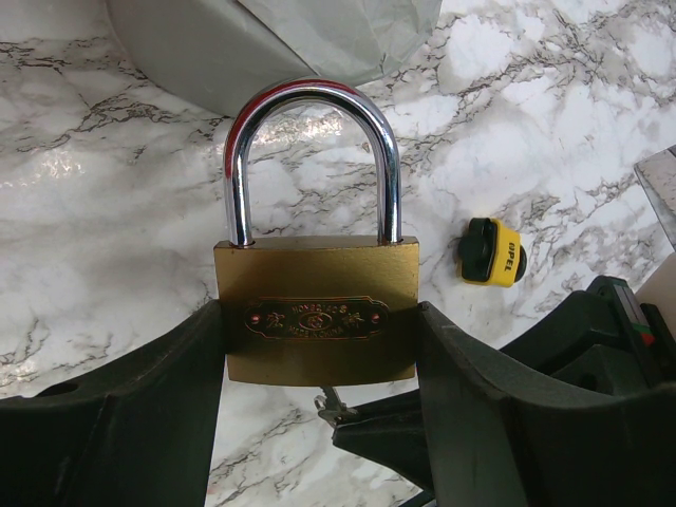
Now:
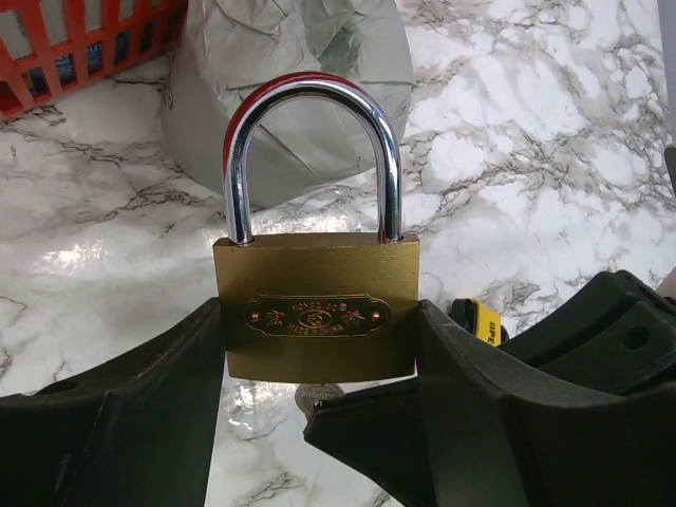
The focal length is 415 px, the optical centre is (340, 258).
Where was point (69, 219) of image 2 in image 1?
[7, 147]
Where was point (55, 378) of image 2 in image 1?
[30, 338]
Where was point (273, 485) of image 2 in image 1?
[284, 421]
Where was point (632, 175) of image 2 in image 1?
[670, 64]
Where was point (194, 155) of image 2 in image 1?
[158, 56]
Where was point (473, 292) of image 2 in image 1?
[490, 208]
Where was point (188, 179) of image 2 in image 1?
[155, 87]
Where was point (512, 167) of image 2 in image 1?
[541, 58]
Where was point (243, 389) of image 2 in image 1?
hidden
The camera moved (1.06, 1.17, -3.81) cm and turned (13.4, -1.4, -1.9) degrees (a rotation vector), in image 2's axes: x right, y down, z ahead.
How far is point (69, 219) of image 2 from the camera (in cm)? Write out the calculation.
Match in image 1: (7, 147)
Lens distortion: small
With the camera's turn undone = (7, 147) rotated by (-13.4, 1.4, 1.9) degrees = (37, 238)
Disparity in x = 37 - 69 = -32 px
Pixels from centre = 37 - 340 = -303 px
Depth = (focal length × move right - pixels from centre × move ahead) / disparity = (415 × 1.06 - (-303) × (-3.81)) / (-32) = (439.9 - 1154.43) / (-32) = -714.53 / (-32) = 22.3 cm
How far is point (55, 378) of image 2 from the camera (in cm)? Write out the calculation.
Match in image 1: (30, 338)
Lens distortion: small
With the camera's turn undone = (30, 338) rotated by (-13.4, 1.4, 1.9) degrees = (19, 432)
Disparity in y = 432 - 378 = 54 px
Pixels from centre = 432 - 258 = 174 px
Depth = (focal length × move down - pixels from centre × move ahead) / disparity = (415 × 1.17 - 174 × (-3.81)) / 54 = (485.55 - (-662.94)) / 54 = 1148.49 / 54 = 21.3 cm
